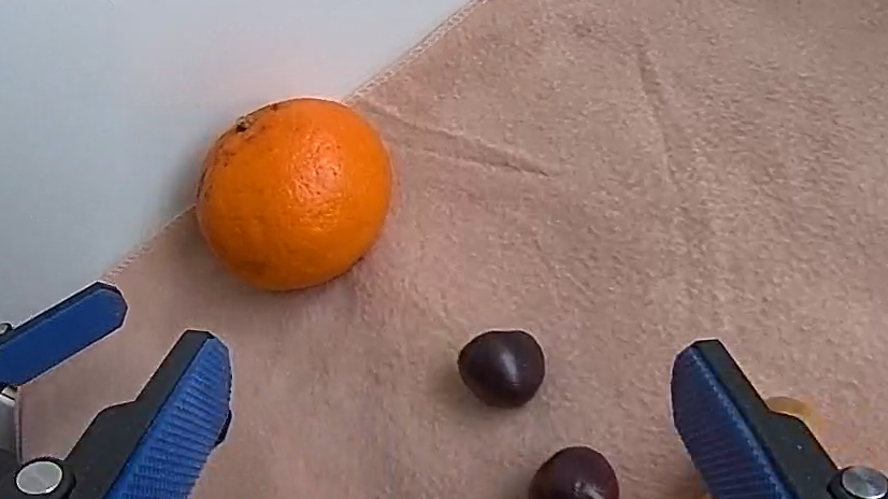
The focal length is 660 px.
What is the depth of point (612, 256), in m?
0.207
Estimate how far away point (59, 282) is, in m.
0.259
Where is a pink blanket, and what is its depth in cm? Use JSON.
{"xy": [743, 117], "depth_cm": 21.7}
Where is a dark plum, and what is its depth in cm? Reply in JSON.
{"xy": [576, 492], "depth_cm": 15.4}
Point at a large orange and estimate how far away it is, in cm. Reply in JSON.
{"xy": [295, 190], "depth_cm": 20.8}
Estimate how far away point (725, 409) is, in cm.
8.9
